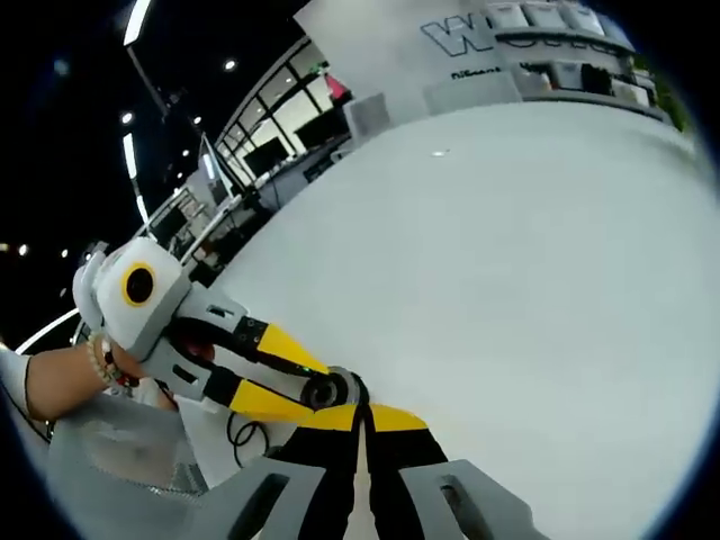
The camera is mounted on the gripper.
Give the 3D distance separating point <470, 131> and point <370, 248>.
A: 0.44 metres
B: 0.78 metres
A
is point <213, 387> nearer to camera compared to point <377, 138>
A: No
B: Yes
B
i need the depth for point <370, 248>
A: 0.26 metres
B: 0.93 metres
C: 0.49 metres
A
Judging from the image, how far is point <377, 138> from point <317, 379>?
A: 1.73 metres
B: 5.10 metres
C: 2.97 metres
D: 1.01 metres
D
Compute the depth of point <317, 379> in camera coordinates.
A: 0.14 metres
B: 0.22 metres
A
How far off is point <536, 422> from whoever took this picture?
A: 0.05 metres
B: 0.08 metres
B
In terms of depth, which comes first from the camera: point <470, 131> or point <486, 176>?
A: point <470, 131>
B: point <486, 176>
B
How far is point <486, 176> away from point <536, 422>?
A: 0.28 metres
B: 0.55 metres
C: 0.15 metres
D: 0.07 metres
A
